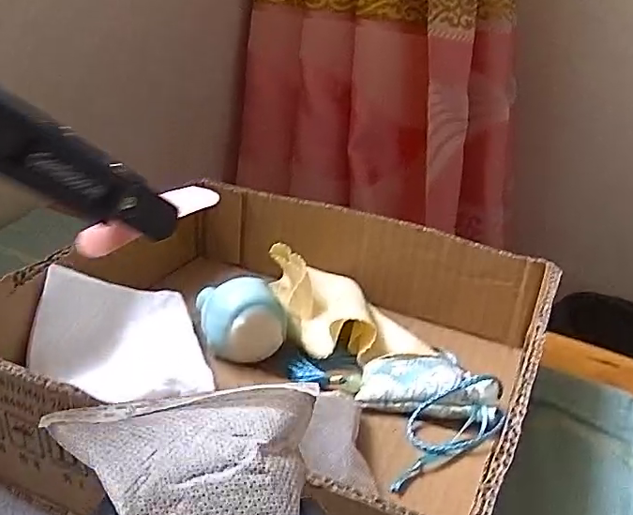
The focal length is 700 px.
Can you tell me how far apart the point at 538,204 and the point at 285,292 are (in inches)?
35.04

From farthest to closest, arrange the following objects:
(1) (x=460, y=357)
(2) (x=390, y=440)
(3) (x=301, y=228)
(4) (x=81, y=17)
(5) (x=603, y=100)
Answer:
(5) (x=603, y=100) → (4) (x=81, y=17) → (3) (x=301, y=228) → (1) (x=460, y=357) → (2) (x=390, y=440)

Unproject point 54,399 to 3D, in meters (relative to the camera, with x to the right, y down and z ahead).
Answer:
(-0.103, 0.055, 0.257)

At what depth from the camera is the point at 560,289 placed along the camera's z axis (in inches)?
50.10

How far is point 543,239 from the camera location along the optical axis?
4.115ft

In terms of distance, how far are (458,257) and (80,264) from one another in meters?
0.231

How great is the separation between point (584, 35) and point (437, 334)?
875 mm

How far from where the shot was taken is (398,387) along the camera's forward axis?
35.4cm

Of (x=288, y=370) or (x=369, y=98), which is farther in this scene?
(x=369, y=98)

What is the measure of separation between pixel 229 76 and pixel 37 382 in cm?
71.3

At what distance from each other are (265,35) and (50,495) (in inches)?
28.46

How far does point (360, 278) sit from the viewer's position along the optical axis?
470mm

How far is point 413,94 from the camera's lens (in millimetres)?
872

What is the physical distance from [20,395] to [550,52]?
1.100 meters

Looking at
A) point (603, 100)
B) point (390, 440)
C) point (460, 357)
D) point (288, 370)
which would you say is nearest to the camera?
point (390, 440)

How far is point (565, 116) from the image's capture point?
1.163 metres

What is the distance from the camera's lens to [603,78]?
1114 mm

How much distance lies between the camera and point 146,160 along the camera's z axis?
2.535ft

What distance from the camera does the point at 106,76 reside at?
66.8cm

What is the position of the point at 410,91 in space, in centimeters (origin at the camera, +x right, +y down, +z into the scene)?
(12.2, -21.2, 87.1)

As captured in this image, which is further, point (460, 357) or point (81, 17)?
point (81, 17)

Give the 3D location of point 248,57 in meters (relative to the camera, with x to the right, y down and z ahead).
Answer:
(-0.085, -0.266, 0.901)

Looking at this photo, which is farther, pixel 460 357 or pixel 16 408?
pixel 460 357
